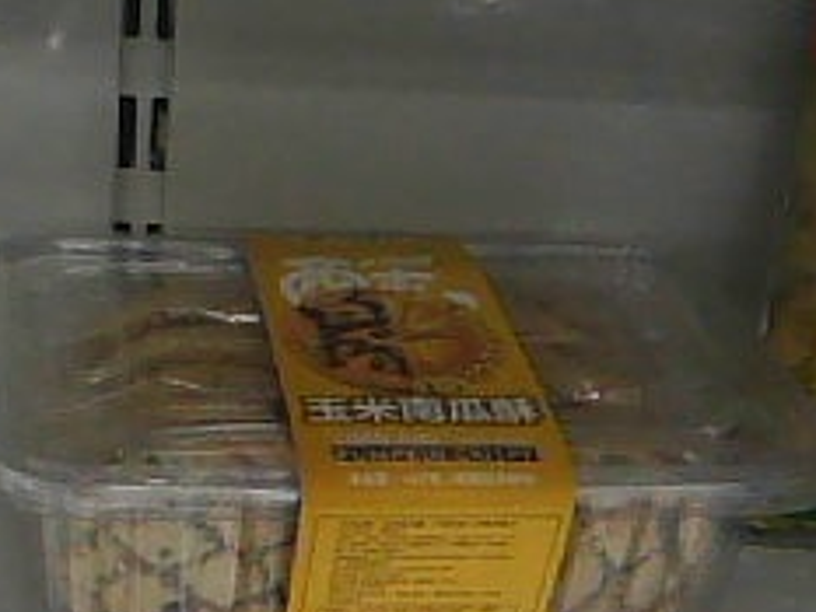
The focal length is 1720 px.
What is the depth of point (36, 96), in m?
0.610
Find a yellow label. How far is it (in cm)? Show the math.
Pixel: (429, 445)
Opposite edges: (300, 471), (569, 456)
Apparent span = sqrt((569 - 300)**2 + (471 - 456)**2) = 269 px
Real span ~ 7.3 cm
Depth = focal length * real span / apparent span = 1720 * 7.3 / 269 = 46.7 cm
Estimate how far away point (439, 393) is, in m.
0.473
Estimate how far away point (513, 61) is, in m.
0.608
